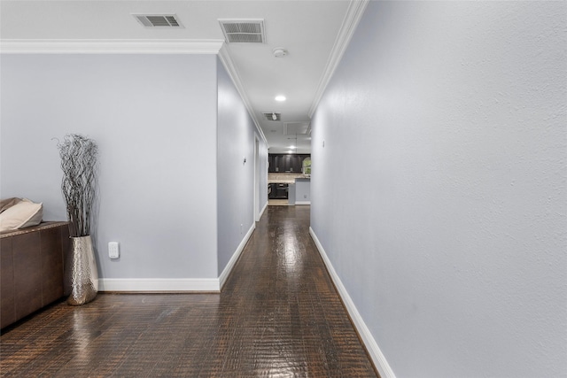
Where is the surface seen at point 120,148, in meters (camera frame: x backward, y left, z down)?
(-2.48, 1.63, -0.41)

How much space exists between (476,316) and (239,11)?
7.61 ft

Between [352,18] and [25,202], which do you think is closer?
[352,18]

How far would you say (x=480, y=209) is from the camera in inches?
29.3

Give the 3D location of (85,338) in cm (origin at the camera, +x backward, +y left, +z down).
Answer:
(-181, 145, 110)

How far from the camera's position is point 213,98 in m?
2.49

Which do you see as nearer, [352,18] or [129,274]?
[352,18]

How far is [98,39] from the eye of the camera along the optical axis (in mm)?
2352

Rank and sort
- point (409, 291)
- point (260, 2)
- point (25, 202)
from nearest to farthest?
point (409, 291) → point (260, 2) → point (25, 202)

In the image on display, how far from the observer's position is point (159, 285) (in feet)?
8.30

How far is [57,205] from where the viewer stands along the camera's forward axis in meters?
2.49

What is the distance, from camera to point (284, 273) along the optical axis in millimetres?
3014

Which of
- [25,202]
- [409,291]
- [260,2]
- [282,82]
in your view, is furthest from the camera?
[282,82]

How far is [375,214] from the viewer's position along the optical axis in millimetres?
1573

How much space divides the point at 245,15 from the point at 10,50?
242 centimetres

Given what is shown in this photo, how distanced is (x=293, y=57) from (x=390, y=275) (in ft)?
7.69

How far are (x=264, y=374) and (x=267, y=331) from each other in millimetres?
405

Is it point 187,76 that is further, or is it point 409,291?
point 187,76

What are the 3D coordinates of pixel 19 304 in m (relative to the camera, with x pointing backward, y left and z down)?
(-1.95, 2.08, 0.91)

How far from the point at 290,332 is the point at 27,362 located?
1.72 metres

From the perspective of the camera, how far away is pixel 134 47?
242 centimetres

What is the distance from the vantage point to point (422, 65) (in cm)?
106

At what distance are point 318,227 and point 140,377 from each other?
2.95m
